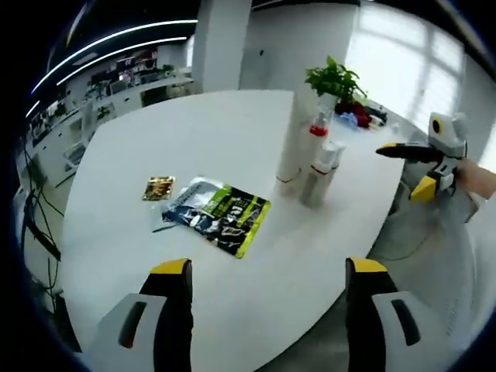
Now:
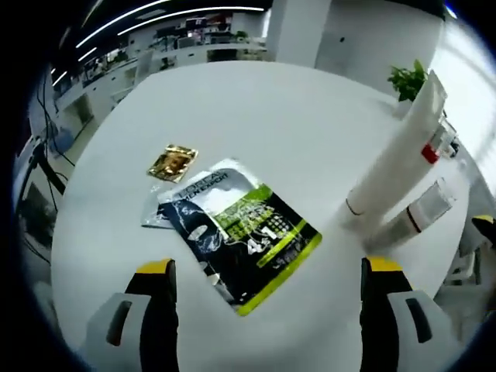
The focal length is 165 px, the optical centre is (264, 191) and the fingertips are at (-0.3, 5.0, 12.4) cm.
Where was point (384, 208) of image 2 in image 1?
[303, 172]
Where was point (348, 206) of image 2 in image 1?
[278, 179]
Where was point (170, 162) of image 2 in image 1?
[157, 188]
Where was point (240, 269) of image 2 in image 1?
[228, 231]
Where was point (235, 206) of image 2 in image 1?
[212, 200]
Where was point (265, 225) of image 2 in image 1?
[233, 205]
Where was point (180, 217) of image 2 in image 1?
[180, 216]
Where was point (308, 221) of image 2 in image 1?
[258, 195]
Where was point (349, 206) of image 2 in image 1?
[279, 178]
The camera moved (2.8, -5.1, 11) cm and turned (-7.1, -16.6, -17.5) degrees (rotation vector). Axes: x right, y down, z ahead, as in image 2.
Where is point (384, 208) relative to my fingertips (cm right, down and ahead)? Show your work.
Same point in image 1: (303, 172)
Lens distortion: too large to triangulate
Depth by eye ~ 16.4 cm
Right of the camera ~ 14.9 cm
Down from the camera ~ 2.2 cm
Offset = (right, down, depth) - fingertips = (14.9, 2.2, 16.4) - (-0.3, 5.0, 12.4) = (15.2, -2.8, 4.0) cm
Between the fingers? no
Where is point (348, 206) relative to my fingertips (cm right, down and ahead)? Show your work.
Same point in image 1: (278, 179)
Lens distortion: small
With the camera's turn undone = (278, 179) rotated by (7.1, 16.6, 17.5) degrees = (335, 170)
Shift in y = 170 - 206 = -36 px
Pixels from centre = 170 - 191 = -21 px
Depth = (focal length * move down - pixels from centre * move ahead) / shift = (165 * (-5.1) - (-21) * 11) / (-36) = (-841.5 - (-231)) / (-36) = -610.5 / (-36) = 17.0 cm
Right of the camera ~ 9.6 cm
Down from the camera ~ 1.8 cm
Offset = (right, down, depth) - fingertips = (9.6, 1.8, 17.0) - (-0.3, 5.0, 12.4) = (9.9, -3.2, 4.6) cm
Between the fingers? no
